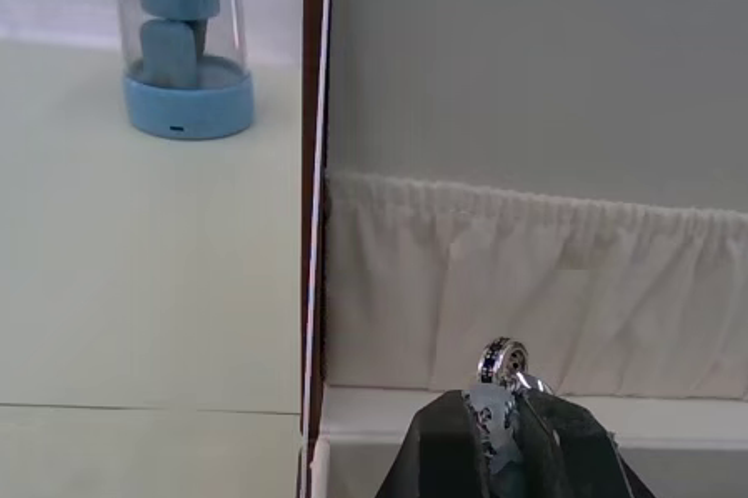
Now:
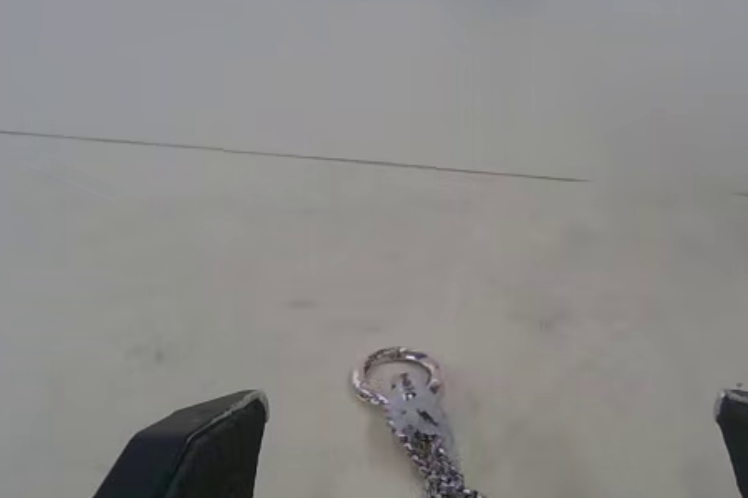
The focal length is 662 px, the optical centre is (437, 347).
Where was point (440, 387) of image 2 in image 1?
out of view
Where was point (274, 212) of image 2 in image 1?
out of view
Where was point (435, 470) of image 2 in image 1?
out of view
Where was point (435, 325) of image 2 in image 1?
out of view
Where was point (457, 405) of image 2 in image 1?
out of view
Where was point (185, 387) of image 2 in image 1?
out of view
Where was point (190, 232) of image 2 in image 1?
out of view
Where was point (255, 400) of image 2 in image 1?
on the gripper
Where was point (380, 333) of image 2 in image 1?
out of view
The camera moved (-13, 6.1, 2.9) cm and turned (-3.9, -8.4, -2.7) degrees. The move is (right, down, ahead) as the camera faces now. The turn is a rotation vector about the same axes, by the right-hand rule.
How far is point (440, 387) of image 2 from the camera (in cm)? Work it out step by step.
Match in image 1: out of view, so can't triangulate
Depth by eye ≈ 15.1 cm
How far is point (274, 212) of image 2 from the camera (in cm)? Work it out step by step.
Match in image 1: out of view, so can't triangulate
Depth by eye ≈ 20.1 cm
